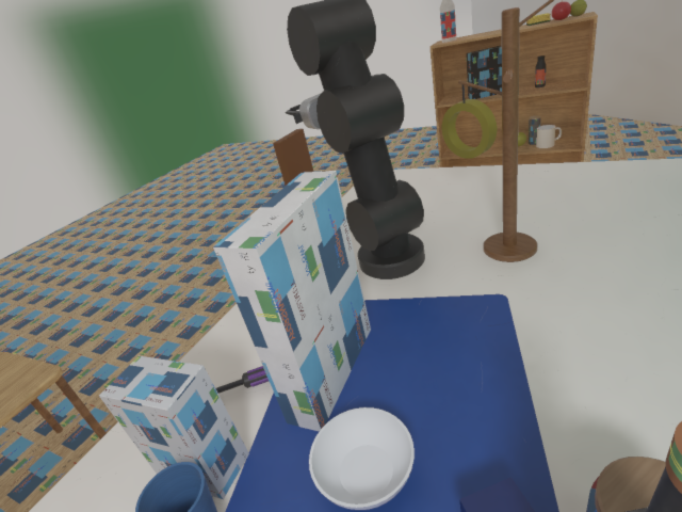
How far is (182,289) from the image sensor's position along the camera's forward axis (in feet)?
8.711

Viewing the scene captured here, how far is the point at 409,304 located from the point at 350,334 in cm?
16.2

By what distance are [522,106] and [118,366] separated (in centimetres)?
245.2

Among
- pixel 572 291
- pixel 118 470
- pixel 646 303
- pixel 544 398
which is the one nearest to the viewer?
pixel 544 398

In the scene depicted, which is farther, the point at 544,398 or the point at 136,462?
the point at 136,462

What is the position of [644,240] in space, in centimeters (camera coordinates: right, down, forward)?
(55.6, -2.8, 74.5)

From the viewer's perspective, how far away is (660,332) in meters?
0.563

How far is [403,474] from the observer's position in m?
0.449

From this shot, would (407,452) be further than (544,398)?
No

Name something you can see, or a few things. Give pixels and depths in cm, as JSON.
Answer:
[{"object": "bowl", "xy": [361, 458], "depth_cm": 48.9}, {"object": "box", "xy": [299, 294], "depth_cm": 47.3}]

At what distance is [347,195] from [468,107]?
541 millimetres

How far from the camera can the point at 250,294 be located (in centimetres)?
43.7

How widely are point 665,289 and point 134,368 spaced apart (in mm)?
762

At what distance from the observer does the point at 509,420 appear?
0.496 meters

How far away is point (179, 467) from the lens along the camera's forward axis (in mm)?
442

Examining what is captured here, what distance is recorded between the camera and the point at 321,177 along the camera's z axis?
53.4cm

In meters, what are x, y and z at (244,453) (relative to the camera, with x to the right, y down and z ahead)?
(-0.124, 0.253, 0.521)

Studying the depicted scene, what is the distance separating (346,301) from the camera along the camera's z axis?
0.595m
